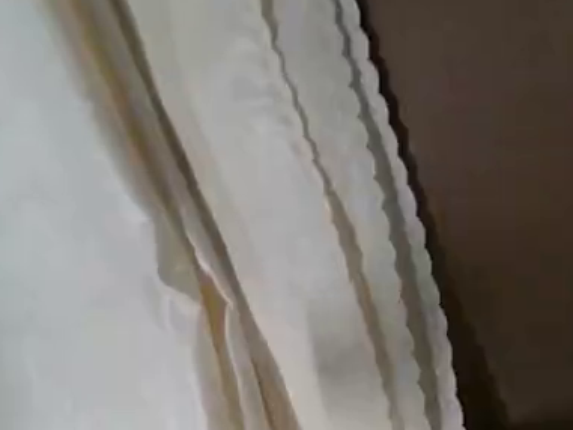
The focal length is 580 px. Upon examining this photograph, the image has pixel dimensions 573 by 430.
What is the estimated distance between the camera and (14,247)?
238 millimetres

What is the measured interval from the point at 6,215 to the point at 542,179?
200 millimetres

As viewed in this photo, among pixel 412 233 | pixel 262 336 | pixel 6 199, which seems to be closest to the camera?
pixel 412 233

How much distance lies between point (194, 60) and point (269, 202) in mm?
42

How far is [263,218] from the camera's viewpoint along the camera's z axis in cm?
15.8

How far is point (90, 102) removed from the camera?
177 mm

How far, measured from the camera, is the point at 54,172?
0.677 feet

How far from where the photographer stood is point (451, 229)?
12.7 cm

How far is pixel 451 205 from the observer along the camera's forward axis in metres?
0.126

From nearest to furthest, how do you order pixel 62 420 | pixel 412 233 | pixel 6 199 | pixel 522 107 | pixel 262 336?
1. pixel 522 107
2. pixel 412 233
3. pixel 262 336
4. pixel 6 199
5. pixel 62 420

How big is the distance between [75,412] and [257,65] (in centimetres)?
17.7

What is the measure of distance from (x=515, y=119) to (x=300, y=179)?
0.055 m

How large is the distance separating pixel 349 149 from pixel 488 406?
0.070m

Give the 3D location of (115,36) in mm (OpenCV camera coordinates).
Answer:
(-47, -49, 171)

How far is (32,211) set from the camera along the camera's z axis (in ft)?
0.731

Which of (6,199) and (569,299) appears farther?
(6,199)

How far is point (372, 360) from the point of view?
147 mm

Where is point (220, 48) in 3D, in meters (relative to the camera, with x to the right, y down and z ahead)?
(-0.016, -0.042, 0.152)

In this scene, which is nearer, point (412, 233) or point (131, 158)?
point (412, 233)

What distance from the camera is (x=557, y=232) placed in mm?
113

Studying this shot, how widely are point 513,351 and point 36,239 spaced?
17.7cm

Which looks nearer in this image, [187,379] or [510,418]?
[510,418]

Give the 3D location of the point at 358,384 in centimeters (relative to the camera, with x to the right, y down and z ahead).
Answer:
(1.9, 4.5, 15.2)
